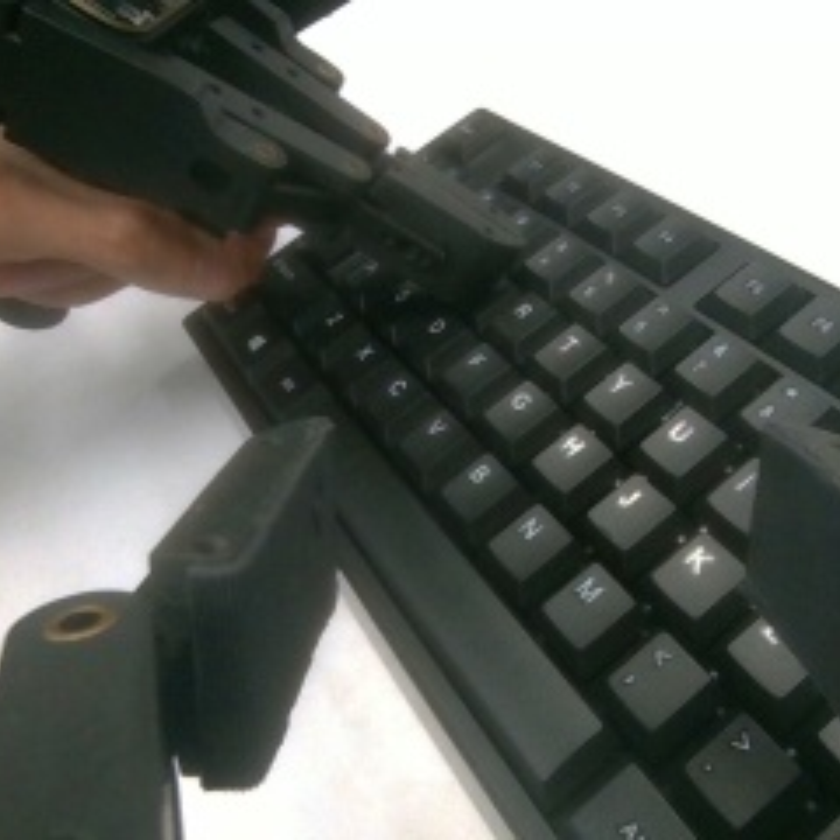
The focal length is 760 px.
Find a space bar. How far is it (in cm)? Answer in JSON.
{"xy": [533, 715], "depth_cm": 13.6}
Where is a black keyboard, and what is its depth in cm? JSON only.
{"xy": [561, 407], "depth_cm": 18.1}
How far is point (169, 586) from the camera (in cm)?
6.7
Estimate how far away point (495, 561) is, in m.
0.16
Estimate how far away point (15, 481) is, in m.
0.25
